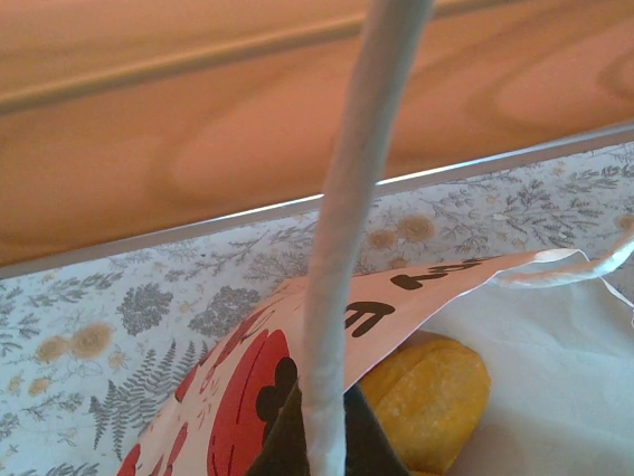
### The spot at (207, 307) or the spot at (197, 181): which one is farther away from the camera? Answer in JSON.
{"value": "spot at (197, 181)"}

### i need the depth for the spot at (109, 15)
[inches] Answer in JSON.
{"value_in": 14.8}

### Where along the depth axis is the spot at (278, 172), counting from the camera, in inches? Answer in JSON.
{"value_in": 20.9}

